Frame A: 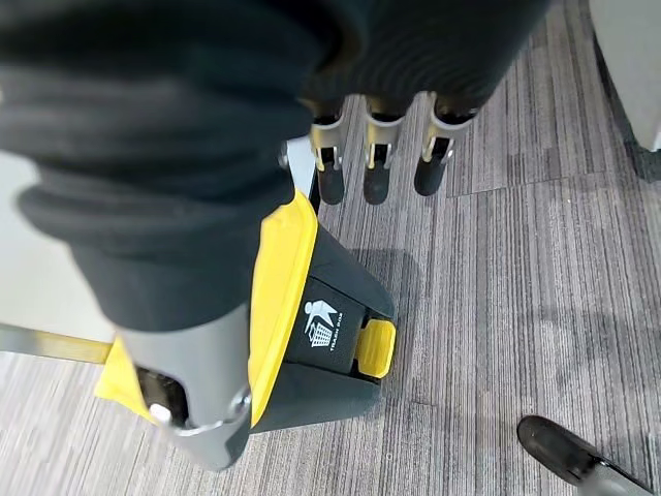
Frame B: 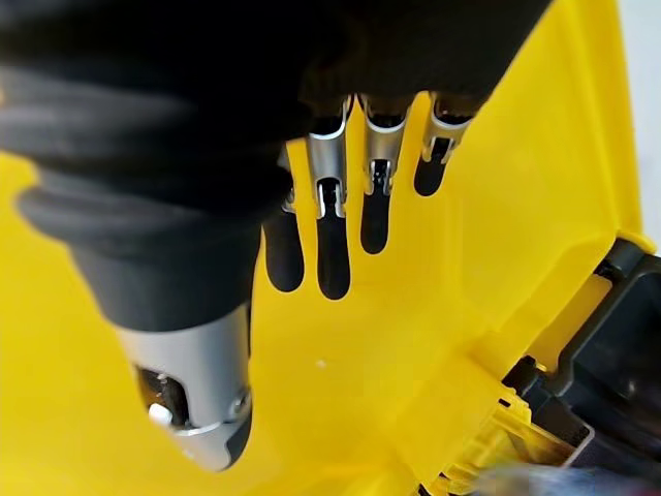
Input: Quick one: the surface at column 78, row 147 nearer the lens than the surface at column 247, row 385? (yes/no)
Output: yes
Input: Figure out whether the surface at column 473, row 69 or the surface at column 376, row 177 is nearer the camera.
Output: the surface at column 473, row 69
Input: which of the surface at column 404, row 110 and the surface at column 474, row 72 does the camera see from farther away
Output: the surface at column 404, row 110
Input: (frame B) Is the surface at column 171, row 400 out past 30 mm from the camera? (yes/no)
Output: yes
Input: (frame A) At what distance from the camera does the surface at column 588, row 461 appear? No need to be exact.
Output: approx. 458 mm
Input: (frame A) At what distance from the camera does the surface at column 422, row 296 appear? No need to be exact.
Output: approx. 696 mm
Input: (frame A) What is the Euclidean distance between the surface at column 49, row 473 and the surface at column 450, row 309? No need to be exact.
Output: approx. 1463 mm
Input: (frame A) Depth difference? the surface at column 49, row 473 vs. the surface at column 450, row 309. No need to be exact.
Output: approx. 491 mm
